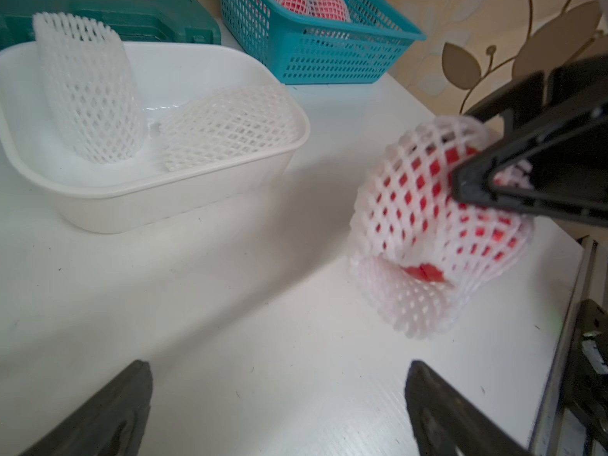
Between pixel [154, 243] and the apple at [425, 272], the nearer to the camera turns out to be the apple at [425, 272].
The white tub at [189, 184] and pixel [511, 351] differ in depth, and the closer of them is the white tub at [189, 184].
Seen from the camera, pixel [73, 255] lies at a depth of 7.0 inches.
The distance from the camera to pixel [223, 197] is 10.0 inches.
